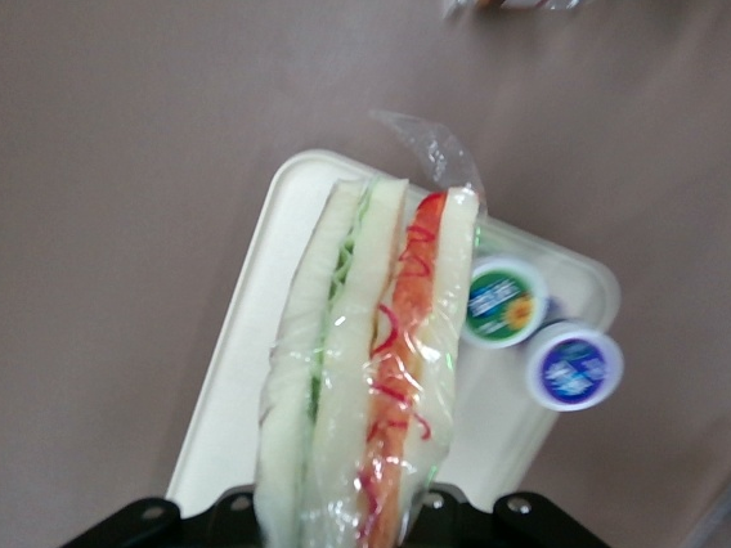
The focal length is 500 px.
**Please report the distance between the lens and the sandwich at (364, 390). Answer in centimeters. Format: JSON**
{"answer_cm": 12.3}

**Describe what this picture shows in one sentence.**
A sandwich in clear plastic wrap lies on a white tray beside two small round cups with printed lids, on a plain greyish-brown surface with black gripper parts at the bottom edge.

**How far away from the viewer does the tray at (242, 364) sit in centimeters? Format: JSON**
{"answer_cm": 38.5}

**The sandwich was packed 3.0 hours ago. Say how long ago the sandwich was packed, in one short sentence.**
The sandwich was packed 3.0 hours ago.

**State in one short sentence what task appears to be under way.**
The gripper seems to be picking up or placing a wrapped sandwich on a tray.

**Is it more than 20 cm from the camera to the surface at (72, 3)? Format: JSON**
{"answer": true}

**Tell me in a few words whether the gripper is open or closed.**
It looks open.

